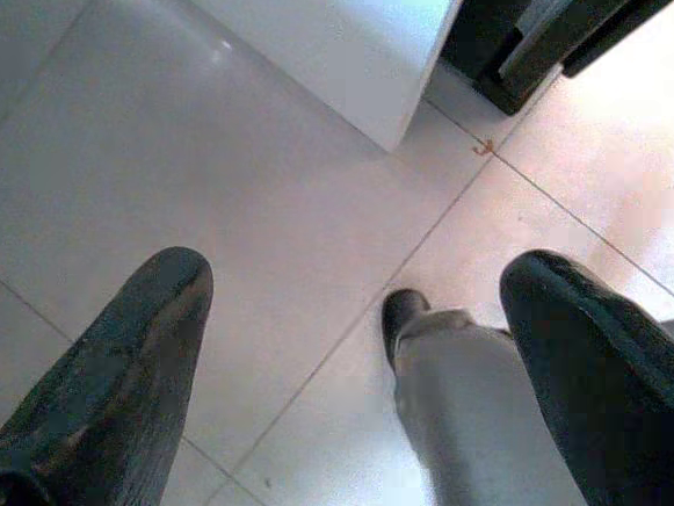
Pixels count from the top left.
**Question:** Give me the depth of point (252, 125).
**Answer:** 63.7 centimetres.

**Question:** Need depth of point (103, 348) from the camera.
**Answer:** 6.6 centimetres.

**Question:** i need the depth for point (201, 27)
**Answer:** 65.2 centimetres.

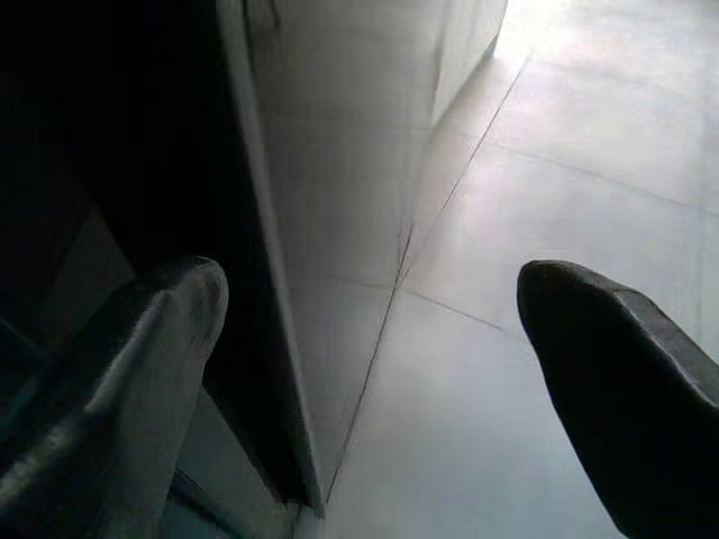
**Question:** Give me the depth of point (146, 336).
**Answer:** 6.8 centimetres.

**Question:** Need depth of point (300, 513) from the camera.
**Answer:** 73.4 centimetres.

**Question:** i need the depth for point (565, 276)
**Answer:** 8.8 centimetres.

